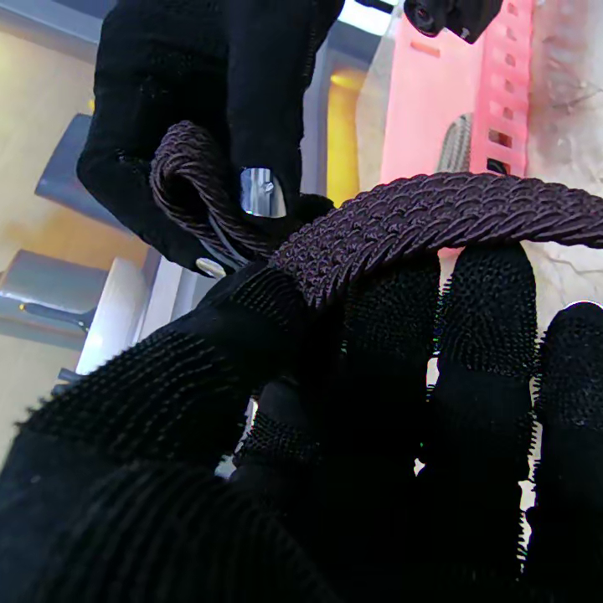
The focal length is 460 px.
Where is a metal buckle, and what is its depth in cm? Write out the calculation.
Location: (260, 192)
Edge pixels: (263, 168), (263, 217)
Size in the image = 217 − 168 = 49 px
Physical size ≈ 1.4 cm
Depth = focal length × physical size ÷ size in the image = 460 × 1.4 ÷ 49 = 13.1 cm
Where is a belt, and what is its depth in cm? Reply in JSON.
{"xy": [453, 214], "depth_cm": 9.1}
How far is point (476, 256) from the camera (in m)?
0.10
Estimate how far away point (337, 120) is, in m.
0.85
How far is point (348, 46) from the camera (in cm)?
93.1
